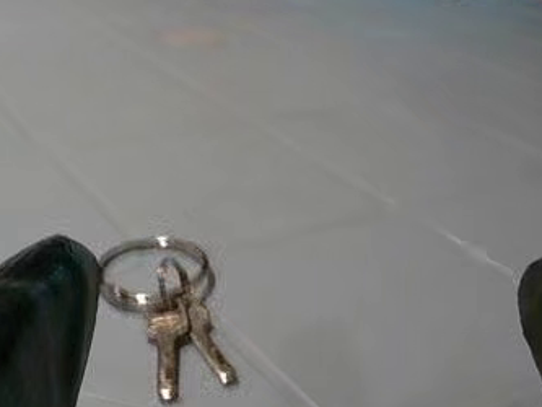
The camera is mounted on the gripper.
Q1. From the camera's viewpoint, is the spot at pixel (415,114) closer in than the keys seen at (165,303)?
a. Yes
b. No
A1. b.

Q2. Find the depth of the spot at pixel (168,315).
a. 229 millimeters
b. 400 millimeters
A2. a.

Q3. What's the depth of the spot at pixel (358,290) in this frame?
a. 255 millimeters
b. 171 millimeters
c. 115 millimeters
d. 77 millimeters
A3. a.

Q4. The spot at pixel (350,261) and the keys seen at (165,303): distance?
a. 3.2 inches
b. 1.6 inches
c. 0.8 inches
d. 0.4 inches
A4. a.

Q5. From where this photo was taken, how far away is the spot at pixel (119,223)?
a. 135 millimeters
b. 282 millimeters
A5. b.

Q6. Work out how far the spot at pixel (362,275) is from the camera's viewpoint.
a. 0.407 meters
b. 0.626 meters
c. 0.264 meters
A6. c.

